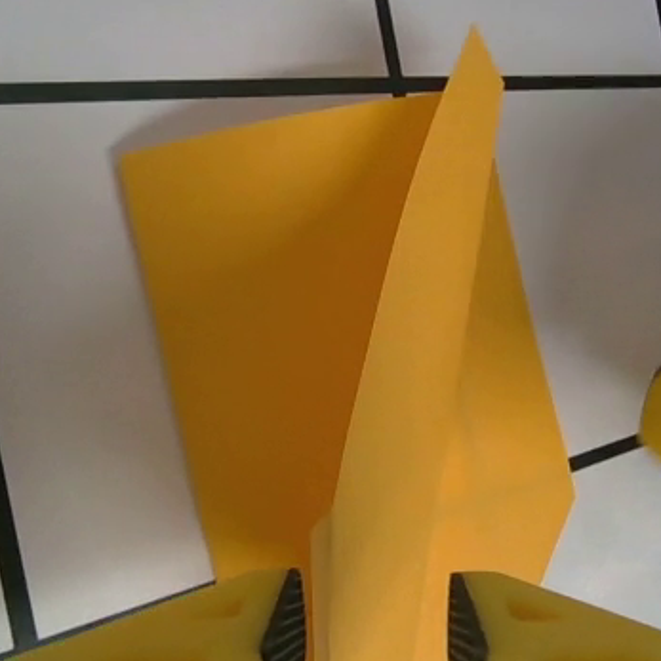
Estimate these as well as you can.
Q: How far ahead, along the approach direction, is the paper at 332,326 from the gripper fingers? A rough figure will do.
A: In the pointing direction, the distance still to close between the jaws and the paper at 332,326 is 79 millimeters.
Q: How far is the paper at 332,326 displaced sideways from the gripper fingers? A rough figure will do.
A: The off-center distance of the paper at 332,326 from the gripper centerline is 9 millimeters left.
